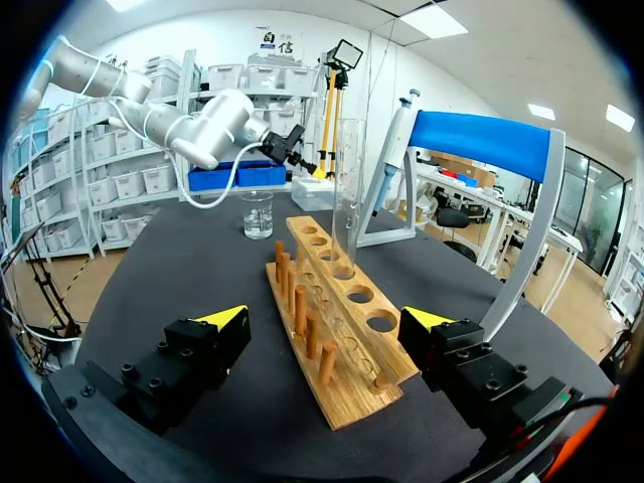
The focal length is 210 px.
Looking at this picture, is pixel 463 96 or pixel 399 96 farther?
pixel 463 96

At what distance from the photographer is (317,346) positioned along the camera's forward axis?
0.603 ft

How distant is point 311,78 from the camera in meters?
1.471

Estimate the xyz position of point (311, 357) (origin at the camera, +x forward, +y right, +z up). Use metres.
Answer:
(0.170, -0.014, -0.112)

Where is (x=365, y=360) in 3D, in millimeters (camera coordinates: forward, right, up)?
(173, 37, -119)

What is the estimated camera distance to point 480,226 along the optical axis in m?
2.948

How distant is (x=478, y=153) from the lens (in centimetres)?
20.0

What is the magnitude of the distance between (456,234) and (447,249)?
2.028 meters

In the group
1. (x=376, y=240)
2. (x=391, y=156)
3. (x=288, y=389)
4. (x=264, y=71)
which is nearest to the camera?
(x=288, y=389)

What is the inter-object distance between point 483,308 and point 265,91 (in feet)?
6.117

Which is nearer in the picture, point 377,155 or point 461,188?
point 461,188

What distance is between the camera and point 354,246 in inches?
6.78

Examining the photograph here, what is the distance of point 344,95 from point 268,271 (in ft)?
8.325

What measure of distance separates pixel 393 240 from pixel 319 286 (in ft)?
0.766

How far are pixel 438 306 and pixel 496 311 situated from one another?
0.102 meters

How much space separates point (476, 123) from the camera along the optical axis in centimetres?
19.7

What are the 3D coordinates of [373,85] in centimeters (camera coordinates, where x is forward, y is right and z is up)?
(219.2, 61.2, 193.9)

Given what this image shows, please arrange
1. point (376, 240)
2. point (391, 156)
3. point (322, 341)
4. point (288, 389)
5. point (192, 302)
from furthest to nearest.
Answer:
point (376, 240) > point (391, 156) > point (192, 302) > point (322, 341) > point (288, 389)

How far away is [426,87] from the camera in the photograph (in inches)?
96.41

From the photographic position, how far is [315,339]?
0.522ft

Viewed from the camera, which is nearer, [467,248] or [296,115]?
[467,248]

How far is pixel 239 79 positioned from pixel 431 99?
2856 mm

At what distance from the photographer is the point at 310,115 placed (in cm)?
185.3
